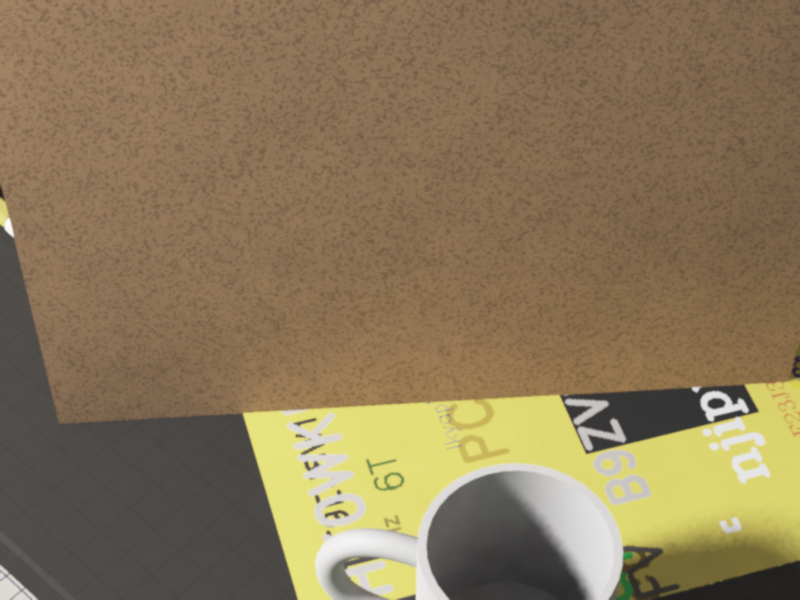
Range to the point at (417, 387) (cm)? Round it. 70
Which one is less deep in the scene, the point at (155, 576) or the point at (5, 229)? point at (155, 576)
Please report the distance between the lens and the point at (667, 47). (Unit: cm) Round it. 57
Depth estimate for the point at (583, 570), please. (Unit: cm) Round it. 61
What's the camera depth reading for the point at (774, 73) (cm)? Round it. 58
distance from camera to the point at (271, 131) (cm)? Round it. 58
